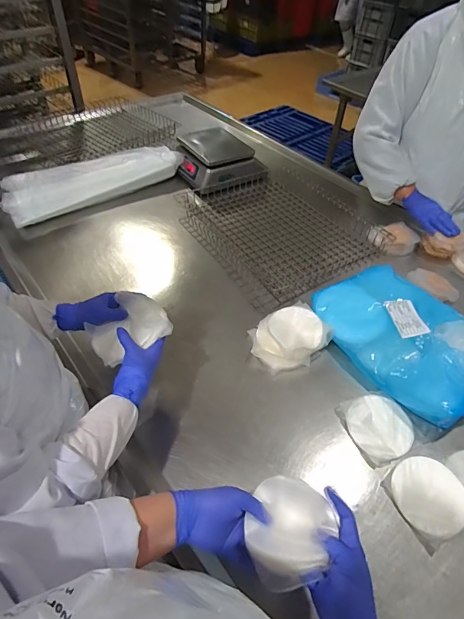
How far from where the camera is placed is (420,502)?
0.63 meters

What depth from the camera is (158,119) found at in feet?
5.33

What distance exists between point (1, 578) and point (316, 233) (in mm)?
1065

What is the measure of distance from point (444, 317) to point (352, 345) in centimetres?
21.2

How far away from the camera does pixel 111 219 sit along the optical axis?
1.16m

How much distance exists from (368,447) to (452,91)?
0.95m

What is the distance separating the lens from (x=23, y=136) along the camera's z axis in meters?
1.44

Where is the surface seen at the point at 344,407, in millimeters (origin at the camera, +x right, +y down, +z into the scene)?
(223, 195, 736)

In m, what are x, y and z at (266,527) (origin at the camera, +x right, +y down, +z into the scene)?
(0.045, 0.284, 0.479)

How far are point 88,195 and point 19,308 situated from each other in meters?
0.59

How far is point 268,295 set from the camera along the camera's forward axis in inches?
38.14

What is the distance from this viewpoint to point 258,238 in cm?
110.1

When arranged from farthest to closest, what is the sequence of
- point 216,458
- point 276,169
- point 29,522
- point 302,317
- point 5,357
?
point 276,169, point 302,317, point 216,458, point 5,357, point 29,522

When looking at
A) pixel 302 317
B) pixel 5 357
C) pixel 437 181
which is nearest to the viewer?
pixel 5 357

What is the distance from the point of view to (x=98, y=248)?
1062mm

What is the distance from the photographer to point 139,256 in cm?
106.7

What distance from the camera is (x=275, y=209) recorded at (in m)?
1.23

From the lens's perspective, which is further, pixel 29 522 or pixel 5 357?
pixel 5 357

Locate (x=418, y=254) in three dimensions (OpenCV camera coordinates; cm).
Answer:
(55.9, -16.3, 112.3)

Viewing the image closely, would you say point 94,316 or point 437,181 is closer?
point 94,316

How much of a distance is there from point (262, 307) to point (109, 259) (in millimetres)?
453

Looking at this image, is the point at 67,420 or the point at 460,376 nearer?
the point at 67,420

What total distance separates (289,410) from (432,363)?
293 millimetres
